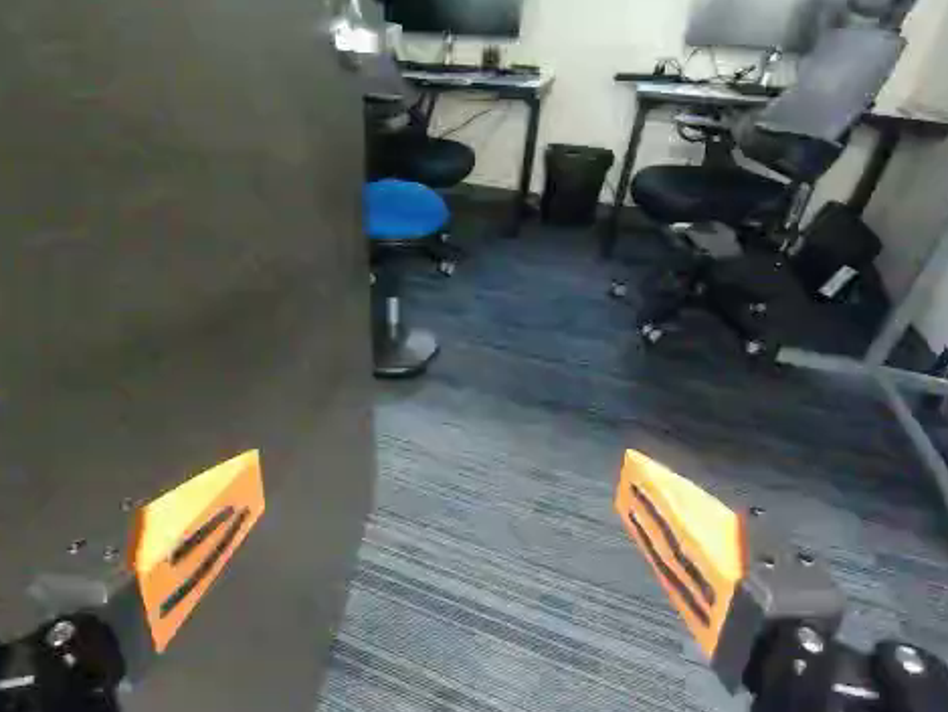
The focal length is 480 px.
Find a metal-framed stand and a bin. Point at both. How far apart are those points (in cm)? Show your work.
Metal-framed stand: pixel (918, 431), depth ≈ 131.6 cm
Bin: pixel (575, 183), depth ≈ 268.9 cm
Offset in the image plane ≈ 130.9 cm
Depth offset = 268.9 − 131.6 = 137.3 cm
Total distance = √(offset in the image plane² + depth offset²) = √(130.9² + 137.3²) = 189.7 cm
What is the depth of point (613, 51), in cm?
249.2
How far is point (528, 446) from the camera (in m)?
1.383
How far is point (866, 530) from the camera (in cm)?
117.1
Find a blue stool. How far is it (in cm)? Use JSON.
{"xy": [405, 211], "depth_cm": 132.2}
